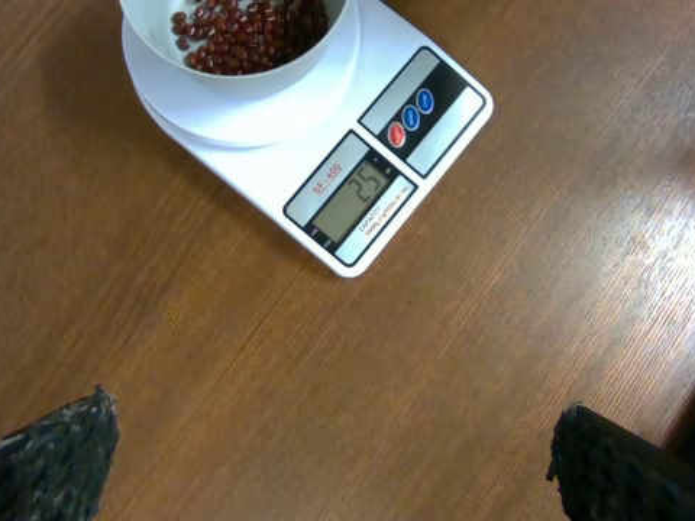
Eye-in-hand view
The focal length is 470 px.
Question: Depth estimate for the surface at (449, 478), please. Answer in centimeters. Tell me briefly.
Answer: Approximately 28.9 centimetres.

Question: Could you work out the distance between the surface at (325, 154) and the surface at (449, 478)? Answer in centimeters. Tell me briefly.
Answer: Around 21.4 centimetres, point to point.

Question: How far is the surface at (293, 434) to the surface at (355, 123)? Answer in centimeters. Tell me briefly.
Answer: Roughly 19.7 centimetres.

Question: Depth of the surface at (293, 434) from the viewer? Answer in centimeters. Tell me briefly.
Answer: I'd estimate 29.0 centimetres.

